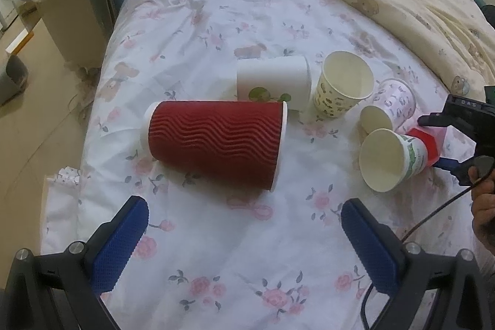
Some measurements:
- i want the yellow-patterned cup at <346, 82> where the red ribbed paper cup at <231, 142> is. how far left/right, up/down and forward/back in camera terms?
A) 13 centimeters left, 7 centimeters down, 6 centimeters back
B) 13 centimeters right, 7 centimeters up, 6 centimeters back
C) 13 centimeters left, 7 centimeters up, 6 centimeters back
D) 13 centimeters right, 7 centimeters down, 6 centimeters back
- A) 13 centimeters left, 7 centimeters down, 6 centimeters back
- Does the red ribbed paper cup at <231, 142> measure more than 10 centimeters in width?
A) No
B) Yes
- A) No
